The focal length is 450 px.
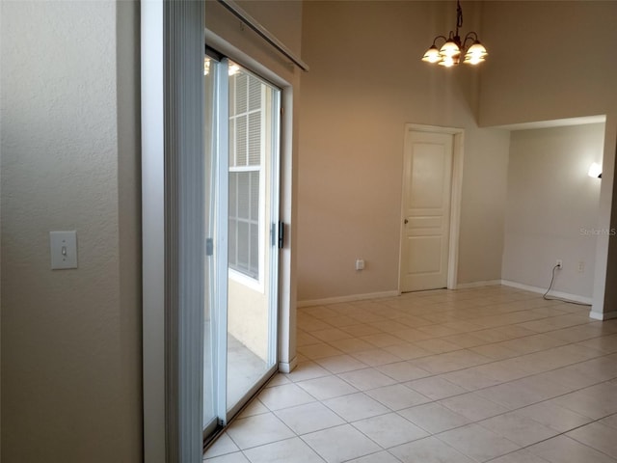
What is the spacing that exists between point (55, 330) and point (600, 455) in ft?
8.31

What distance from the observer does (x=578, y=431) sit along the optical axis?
8.15 feet

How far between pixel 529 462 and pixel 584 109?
3.99 meters

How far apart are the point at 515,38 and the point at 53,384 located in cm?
592

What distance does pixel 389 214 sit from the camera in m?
5.39

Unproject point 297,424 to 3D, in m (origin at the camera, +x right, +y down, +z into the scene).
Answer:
(-0.06, 1.07, 2.49)

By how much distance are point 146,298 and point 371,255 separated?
3999mm

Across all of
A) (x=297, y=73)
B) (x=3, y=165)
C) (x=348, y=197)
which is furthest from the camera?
(x=348, y=197)

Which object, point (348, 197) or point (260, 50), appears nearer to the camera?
point (260, 50)

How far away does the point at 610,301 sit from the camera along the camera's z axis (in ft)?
15.6

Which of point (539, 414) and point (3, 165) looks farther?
point (539, 414)

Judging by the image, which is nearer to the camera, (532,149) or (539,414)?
(539,414)

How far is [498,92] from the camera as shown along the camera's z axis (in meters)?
5.64

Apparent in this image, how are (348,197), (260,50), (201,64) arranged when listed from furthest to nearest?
(348,197) > (260,50) > (201,64)

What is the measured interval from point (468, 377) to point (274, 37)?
2.58 meters

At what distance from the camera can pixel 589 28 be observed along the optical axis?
4.72m

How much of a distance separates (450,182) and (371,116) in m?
1.53

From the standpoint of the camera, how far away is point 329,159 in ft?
16.2

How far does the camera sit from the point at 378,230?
5.32m

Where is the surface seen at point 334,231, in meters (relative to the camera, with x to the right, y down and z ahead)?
(0.29, 0.01, 5.05)

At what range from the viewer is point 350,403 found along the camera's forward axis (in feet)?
9.04

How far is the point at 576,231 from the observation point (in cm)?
541

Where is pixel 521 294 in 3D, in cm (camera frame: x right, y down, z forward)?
(272, 81, 577)
